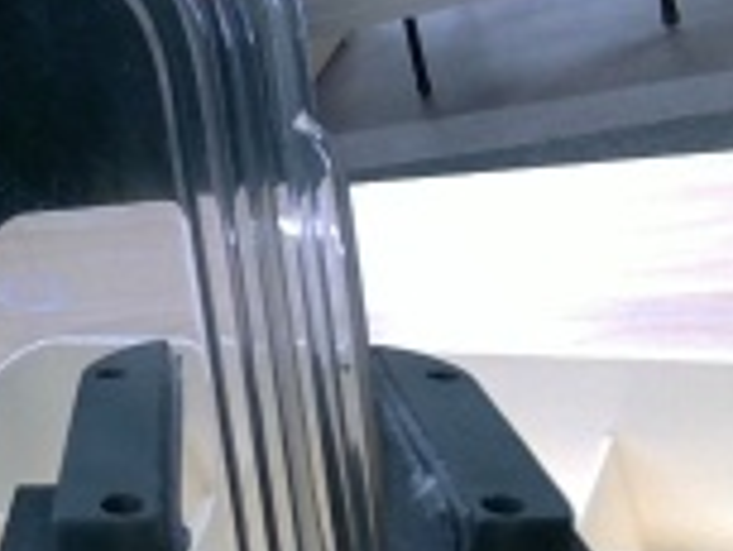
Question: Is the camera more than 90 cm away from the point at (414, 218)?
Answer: no

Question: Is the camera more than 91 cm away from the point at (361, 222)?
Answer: no

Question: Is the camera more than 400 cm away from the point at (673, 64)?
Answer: no

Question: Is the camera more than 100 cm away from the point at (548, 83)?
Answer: yes

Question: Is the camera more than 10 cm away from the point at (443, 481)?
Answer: no

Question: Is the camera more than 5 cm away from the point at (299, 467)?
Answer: yes

